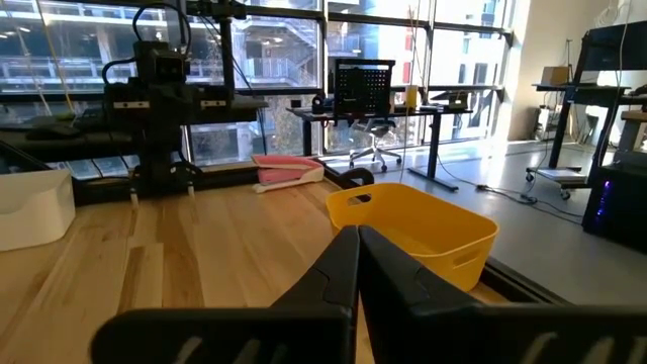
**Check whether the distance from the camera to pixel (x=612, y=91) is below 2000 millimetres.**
no

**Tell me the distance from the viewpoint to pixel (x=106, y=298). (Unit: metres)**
About 0.374 metres from the camera.

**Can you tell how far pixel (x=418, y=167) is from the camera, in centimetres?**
I'd estimate 381.3 centimetres.

